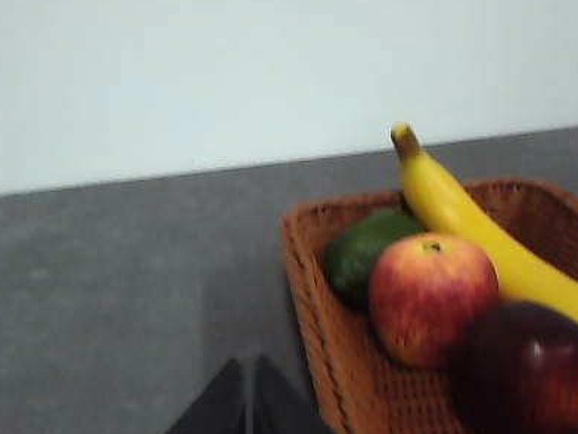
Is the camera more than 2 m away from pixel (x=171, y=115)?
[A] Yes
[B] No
[B]

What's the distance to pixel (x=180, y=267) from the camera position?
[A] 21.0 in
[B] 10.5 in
[A]

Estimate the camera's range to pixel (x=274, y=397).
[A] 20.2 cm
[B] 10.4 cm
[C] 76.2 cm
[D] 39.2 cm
[B]

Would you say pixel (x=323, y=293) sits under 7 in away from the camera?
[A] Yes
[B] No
[B]

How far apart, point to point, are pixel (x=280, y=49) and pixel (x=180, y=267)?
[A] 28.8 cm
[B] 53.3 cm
[A]

